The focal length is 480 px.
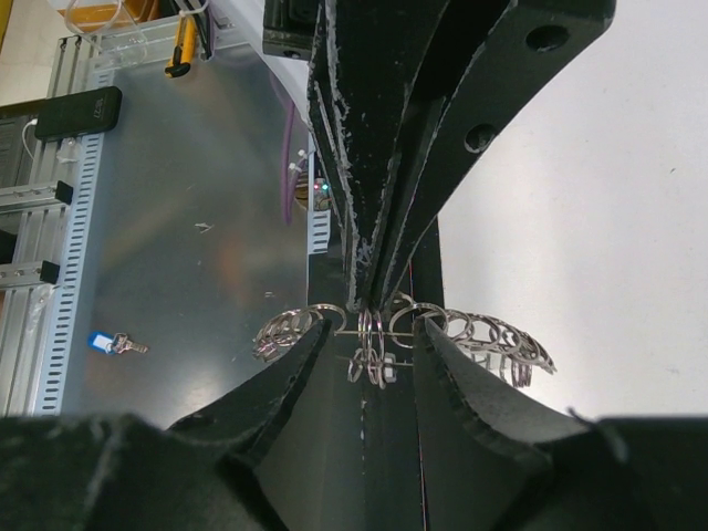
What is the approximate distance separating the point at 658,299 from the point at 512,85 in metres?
0.484

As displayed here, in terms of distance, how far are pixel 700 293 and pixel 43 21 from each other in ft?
8.423

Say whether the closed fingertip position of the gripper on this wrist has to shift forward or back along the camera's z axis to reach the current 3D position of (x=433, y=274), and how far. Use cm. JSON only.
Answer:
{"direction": "forward", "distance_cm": 40.9}

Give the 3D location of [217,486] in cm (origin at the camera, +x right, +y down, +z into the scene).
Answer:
(-1.4, 2.2, 4.8)

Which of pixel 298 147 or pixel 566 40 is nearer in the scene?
pixel 566 40

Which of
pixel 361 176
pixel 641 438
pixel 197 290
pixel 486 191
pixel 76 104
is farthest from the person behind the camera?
pixel 76 104

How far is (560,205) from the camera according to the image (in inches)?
21.50

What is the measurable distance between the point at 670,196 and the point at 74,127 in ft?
2.742

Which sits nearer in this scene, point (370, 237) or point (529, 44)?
point (529, 44)

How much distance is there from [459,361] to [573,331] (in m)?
0.455

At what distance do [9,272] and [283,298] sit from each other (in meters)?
0.416

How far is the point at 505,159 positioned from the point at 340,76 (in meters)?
0.515

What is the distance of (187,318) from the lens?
24.45 inches

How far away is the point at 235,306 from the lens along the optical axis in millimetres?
608

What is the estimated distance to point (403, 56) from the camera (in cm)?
10.2

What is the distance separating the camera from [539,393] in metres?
0.492

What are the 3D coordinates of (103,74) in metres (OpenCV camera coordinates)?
(-0.407, -0.311, 0.795)

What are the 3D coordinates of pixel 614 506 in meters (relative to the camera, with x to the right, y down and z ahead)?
(0.017, 0.015, 0.029)

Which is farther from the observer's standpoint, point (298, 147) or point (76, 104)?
point (76, 104)

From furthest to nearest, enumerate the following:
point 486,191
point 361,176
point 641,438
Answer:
point 486,191, point 361,176, point 641,438

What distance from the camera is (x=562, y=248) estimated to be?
0.530 m

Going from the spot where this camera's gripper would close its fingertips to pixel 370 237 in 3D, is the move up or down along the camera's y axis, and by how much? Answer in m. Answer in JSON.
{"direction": "up", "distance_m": 0.028}

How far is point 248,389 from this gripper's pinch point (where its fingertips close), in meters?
0.064

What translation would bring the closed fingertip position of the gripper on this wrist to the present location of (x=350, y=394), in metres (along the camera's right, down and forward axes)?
(-0.010, 0.127, 0.392)

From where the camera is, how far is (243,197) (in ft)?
2.148

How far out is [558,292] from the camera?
518 millimetres

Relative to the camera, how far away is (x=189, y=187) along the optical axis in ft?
2.239
